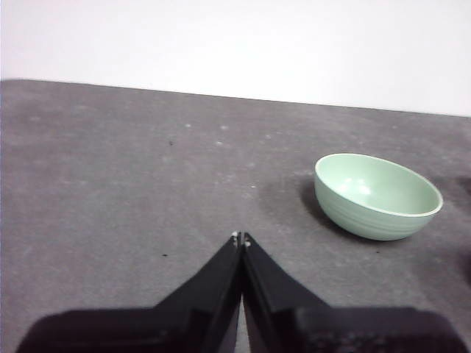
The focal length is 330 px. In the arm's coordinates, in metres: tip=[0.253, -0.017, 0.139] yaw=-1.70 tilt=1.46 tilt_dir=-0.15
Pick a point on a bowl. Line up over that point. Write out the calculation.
Bowl: pixel (375, 198)
Going straight down, the gripper lands: below the picture
Error right in the picture ≈ 0.190 m
Error up in the picture ≈ 0.262 m
Picture right, in the arm's axes = (cos(yaw), sin(yaw)) = (cos(-1.70), sin(-1.70)) = (-0.129, -0.992)
Picture up, in the arm's axes = (-sin(yaw), cos(yaw)) = (0.992, -0.129)
Move = error right * picture right + error up * picture up = 0.190 * (-0.129, -0.992) + 0.262 * (0.992, -0.129) = (0.235, -0.222) m
Goal = tip + move = (0.253, -0.017) + (0.235, -0.222) = (0.488, -0.239) m
Length of the move = sqrt(0.235^2 + (-0.222)^2) = 0.323 m
Lined up before the move (within 0.02 m)? 0.323 >= 0.02, so no
